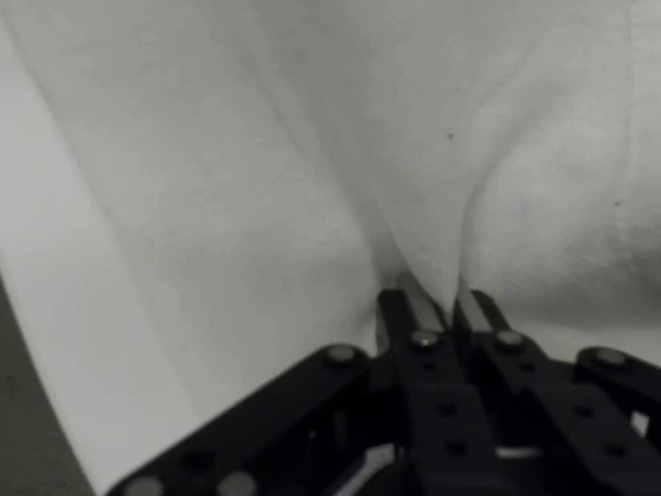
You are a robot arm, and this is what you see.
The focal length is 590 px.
Give me the range from the camera to the surface at (227, 285). Report lengths in cm. A rough figure will do. Return JSON.
Answer:
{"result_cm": 17}
How much is the distance from the surface at (468, 493) to the surface at (560, 417)? Report lengths in cm. A rough figure will do. Return JSON.
Answer:
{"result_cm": 3}
Tell me the distance from the viewpoint to the surface at (614, 40). Report lengths in cm. A rough figure will do. Return JSON.
Answer:
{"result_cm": 16}
